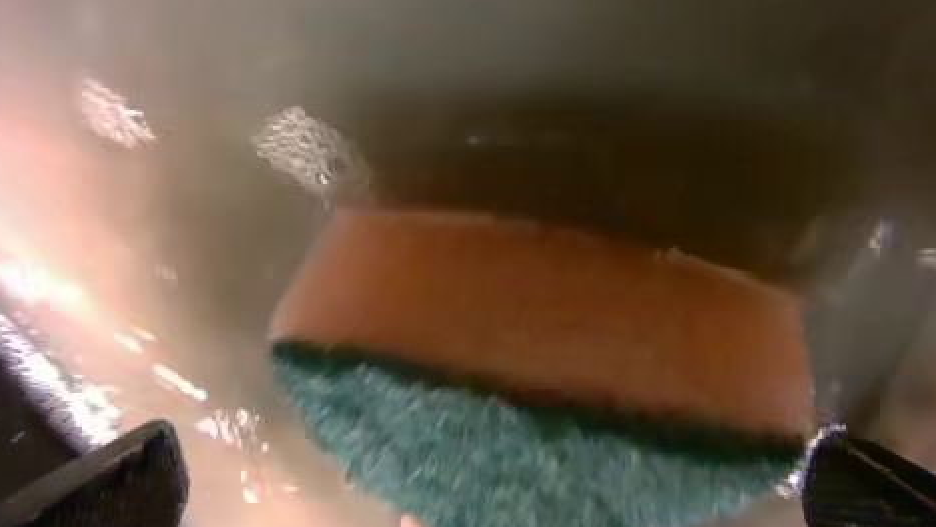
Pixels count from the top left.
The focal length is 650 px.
Question: need the TCP aimed at the sponge at (x=545, y=362), camera frame up or down?
Answer: Up

Question: How much lateral travel brings the tool tip in line with the sponge at (x=545, y=362)? No need to be exact. Spell it out.
Answer: Right: six millimetres

Question: Depth to the sponge at (x=545, y=362), please. No need to be exact. Spell it out.
Answer: Sixty-seven millimetres

